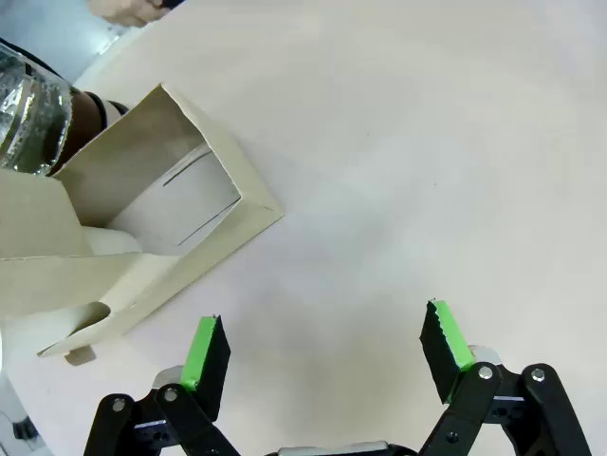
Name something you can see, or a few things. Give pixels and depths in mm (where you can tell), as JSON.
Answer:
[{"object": "cup", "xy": [112, 240]}, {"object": "carrier", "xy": [122, 161], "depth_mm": 203}, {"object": "carafe", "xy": [29, 123]}]

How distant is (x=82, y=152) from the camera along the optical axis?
0.17 metres

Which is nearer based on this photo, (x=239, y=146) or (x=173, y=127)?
(x=173, y=127)

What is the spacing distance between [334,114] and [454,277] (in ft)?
0.48

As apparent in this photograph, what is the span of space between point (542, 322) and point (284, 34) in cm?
30.5

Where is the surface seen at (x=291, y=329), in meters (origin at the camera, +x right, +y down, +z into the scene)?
(-0.008, 0.068, 0.237)

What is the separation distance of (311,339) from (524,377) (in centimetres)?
16.8

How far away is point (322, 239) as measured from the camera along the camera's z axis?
237 millimetres

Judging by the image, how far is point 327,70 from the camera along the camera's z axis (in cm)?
24.3

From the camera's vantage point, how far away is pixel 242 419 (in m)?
0.24

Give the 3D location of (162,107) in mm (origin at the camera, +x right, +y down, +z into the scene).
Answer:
(-81, -72, 179)

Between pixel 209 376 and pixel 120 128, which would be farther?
pixel 120 128

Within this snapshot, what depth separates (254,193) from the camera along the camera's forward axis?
0.647 feet

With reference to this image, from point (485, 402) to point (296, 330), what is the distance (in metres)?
0.17

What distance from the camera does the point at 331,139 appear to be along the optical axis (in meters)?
0.24

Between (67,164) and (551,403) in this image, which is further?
(67,164)

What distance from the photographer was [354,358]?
0.23 metres

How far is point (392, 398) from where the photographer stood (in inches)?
8.82
